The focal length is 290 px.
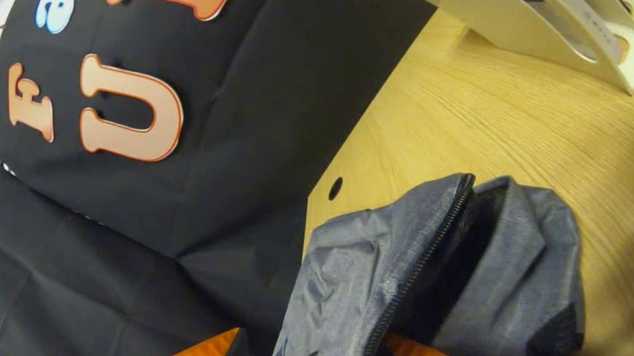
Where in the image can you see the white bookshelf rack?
(535, 18)

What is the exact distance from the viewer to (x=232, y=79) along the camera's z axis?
1.868ft

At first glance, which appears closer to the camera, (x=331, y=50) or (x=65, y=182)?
(x=331, y=50)

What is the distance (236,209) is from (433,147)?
1.912ft

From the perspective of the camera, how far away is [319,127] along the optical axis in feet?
2.161

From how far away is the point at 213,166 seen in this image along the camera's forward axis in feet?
2.275

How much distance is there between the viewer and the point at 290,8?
1.596 ft

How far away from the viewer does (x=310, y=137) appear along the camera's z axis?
2.208ft

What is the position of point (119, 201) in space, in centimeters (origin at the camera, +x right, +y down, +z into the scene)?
(-61.0, 6.5, 73.8)

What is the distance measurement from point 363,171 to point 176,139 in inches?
17.71

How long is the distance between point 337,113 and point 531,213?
0.551 m

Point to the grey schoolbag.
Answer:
(355, 287)

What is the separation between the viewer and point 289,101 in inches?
24.21

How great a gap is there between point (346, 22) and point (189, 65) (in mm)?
341

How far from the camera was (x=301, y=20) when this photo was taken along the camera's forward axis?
506 mm

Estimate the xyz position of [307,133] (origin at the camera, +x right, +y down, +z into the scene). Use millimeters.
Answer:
(-22, -119, 666)

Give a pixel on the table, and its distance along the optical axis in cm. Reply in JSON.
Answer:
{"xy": [535, 152], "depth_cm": 19.2}

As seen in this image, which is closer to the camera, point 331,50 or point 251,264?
point 331,50

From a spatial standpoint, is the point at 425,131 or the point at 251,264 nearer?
the point at 425,131

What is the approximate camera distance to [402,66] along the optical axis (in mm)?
556
